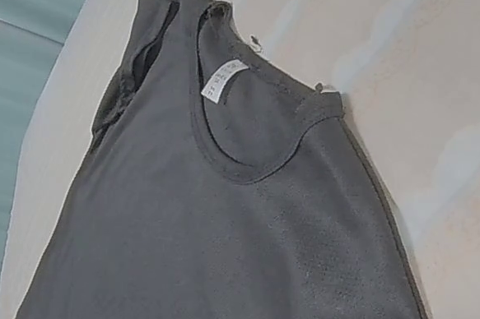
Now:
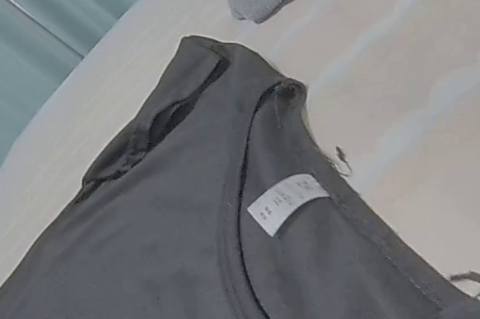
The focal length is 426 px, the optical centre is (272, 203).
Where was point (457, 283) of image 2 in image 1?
[321, 89]
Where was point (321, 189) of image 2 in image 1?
[243, 64]
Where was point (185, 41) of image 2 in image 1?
out of view
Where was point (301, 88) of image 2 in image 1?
[228, 5]
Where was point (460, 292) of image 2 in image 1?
[320, 92]
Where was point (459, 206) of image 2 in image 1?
[320, 45]
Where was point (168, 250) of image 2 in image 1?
[163, 147]
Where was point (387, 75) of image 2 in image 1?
out of view
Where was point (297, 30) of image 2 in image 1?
out of view
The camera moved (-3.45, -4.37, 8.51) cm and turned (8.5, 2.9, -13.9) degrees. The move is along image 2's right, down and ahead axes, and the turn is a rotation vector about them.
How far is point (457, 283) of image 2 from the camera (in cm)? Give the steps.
Match in image 1: (321, 89)
Lens distortion: too large to triangulate
Depth ~ 12.4 cm
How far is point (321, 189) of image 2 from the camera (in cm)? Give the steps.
Match in image 1: (243, 64)
Lens distortion: small
Without the rotation = (243, 64) rotated by (-8.5, -2.9, 13.9) degrees = (249, 125)
Parallax in x = 249 - 321 = -72 px
Pixels from centre = 249 - 272 = -23 px
Depth = (focal length * move right - pixels from centre * move ahead) / parallax = (426 * (-3.45) - (-23) * 8.51) / (-72) = (-1469.7 - (-195.73)) / (-72) = -1273.97 / (-72) = 17.7 cm
